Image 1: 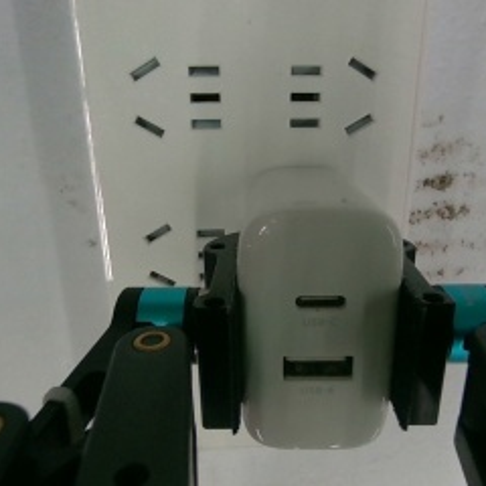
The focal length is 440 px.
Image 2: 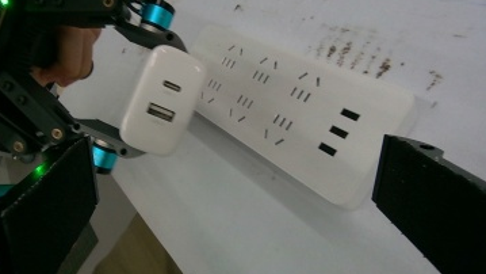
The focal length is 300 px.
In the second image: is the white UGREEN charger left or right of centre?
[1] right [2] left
2

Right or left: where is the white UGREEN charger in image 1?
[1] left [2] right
2

